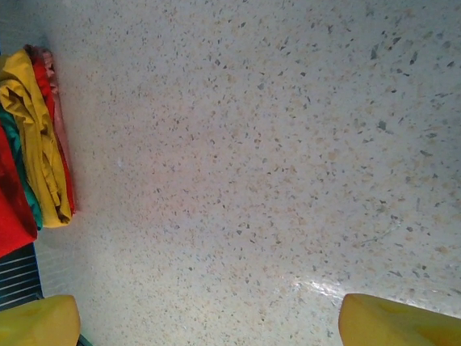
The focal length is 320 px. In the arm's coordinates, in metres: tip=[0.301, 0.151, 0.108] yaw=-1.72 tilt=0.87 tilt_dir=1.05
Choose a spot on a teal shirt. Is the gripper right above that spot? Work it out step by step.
Teal shirt: pixel (10, 125)
Spot straight below the gripper: (352, 236)
Error right in the image ≈ -0.406 m
Error up in the image ≈ 0.067 m
Image right, in the arm's axes = (cos(yaw), sin(yaw)) = (cos(-1.72), sin(-1.72)) = (-0.149, -0.989)
Image up, in the arm's axes = (-sin(yaw), cos(yaw)) = (0.989, -0.149)
Move = error right * image right + error up * image up = -0.406 * (-0.149, -0.989) + 0.067 * (0.989, -0.149) = (0.127, 0.392) m
New position = tip + move = (0.301, 0.151) + (0.127, 0.392) = (0.428, 0.543) m
Distance to move = sqrt(0.127^2 + 0.392^2) = 0.412 m
Lined up (within 0.02 m)? 0.412 >= 0.02, so no
